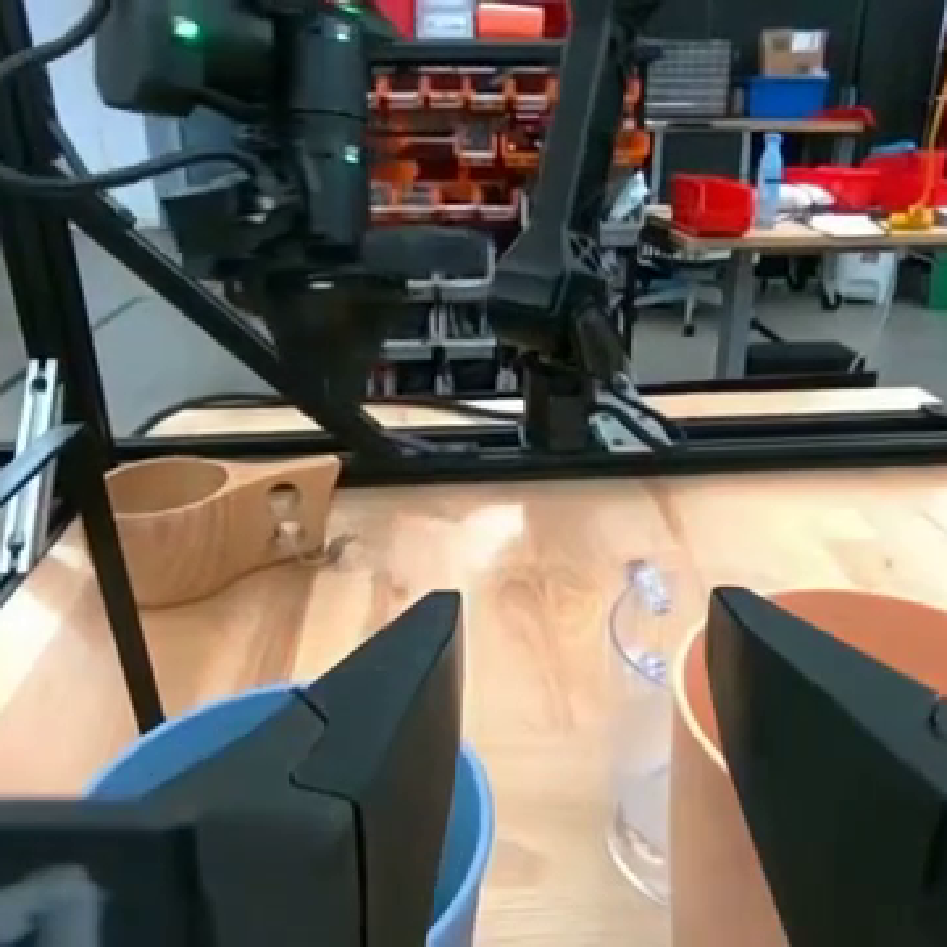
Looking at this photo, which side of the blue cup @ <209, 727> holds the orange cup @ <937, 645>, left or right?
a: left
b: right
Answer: b
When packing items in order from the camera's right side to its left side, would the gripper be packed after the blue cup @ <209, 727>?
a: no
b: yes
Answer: a
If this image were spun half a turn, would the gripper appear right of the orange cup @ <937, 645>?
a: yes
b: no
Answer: a
